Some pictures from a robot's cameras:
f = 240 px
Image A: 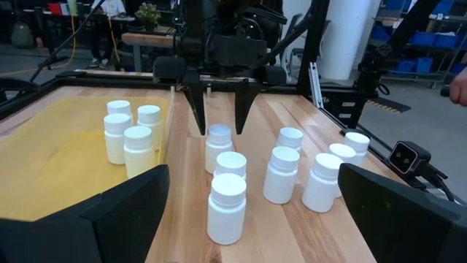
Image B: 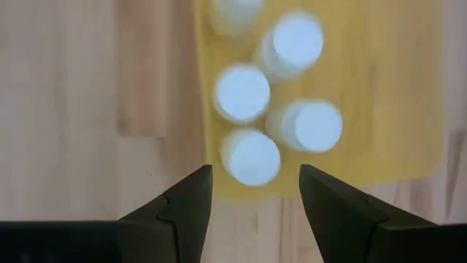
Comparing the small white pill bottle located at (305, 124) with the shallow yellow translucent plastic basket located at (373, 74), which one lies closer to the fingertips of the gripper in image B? The small white pill bottle.
